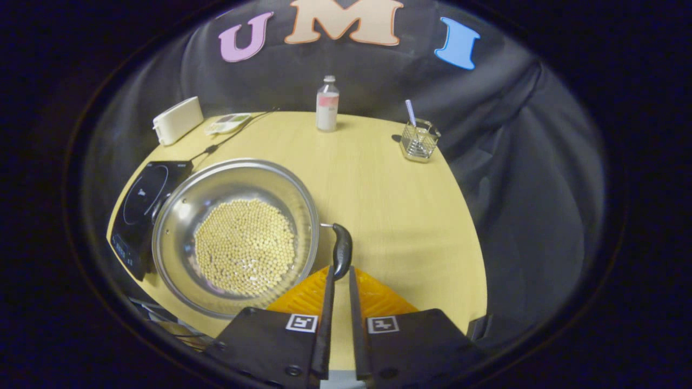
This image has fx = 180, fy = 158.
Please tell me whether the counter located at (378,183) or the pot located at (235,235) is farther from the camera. The counter.
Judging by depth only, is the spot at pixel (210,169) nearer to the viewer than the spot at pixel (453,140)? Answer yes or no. Yes.
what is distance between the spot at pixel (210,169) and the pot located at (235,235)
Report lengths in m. 0.140 m.
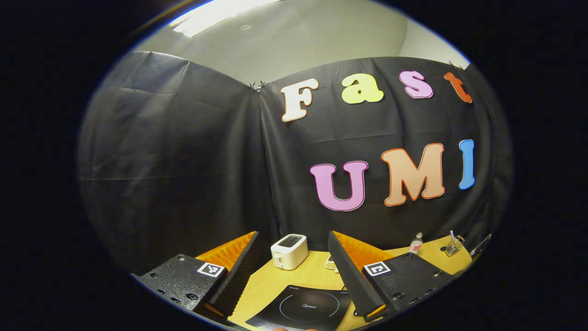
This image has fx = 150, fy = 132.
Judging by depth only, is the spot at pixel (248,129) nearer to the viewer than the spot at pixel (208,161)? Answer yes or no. No.
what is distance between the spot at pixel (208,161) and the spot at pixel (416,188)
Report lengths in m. 0.982 m.
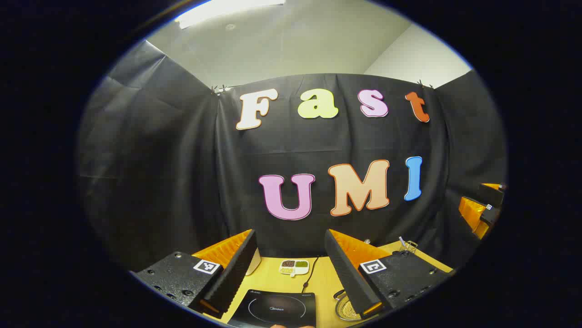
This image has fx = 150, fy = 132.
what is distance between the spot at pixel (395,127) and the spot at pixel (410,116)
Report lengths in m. 0.174 m.
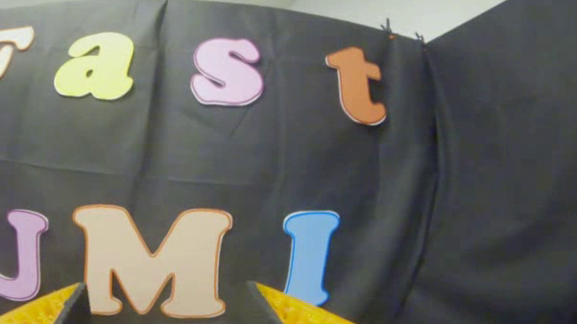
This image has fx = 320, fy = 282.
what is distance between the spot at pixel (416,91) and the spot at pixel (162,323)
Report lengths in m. 0.810 m.
